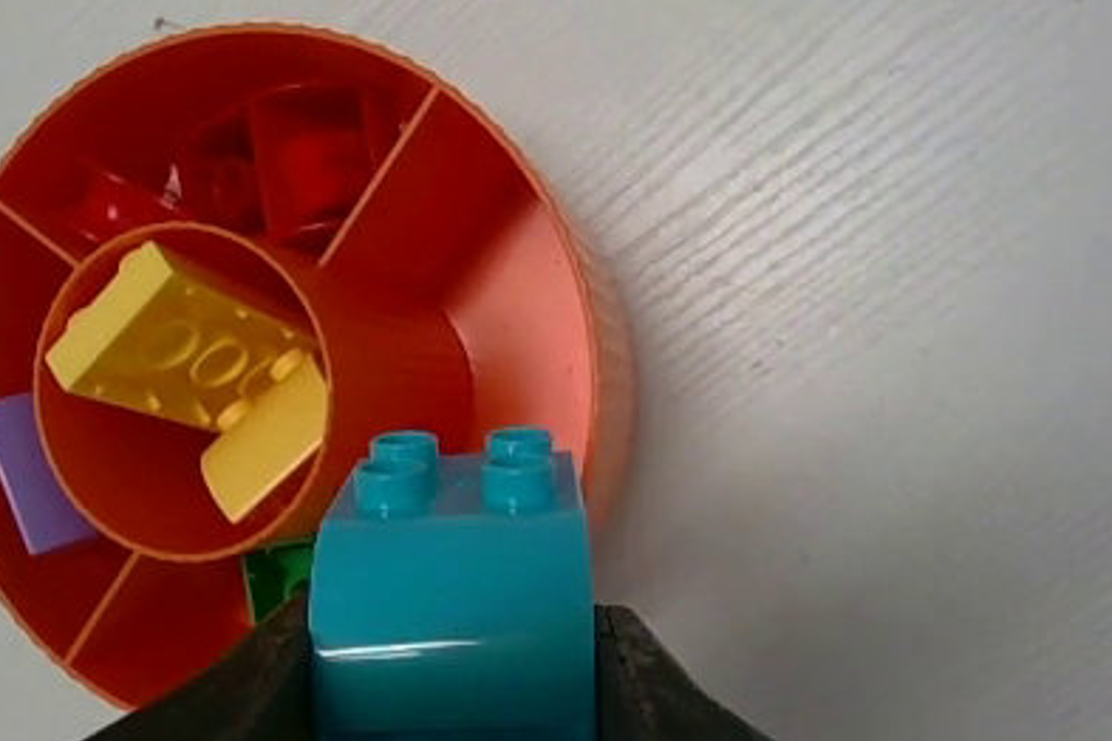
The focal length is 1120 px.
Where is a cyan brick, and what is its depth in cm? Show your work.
Position in the image: (451, 626)
Endpoints: (309, 625), (592, 611)
Span in pixels = √((592 - 309)² + (625 - 611)²) = 283 px
Real span ≈ 3.3 cm
Depth = focal length · real span / span in pixels = 1120 · 3.3 / 283 = 13.1 cm
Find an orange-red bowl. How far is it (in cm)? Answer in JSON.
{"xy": [541, 346], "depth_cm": 28.2}
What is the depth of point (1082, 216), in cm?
27.4
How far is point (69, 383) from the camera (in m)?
0.205
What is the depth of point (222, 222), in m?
0.252
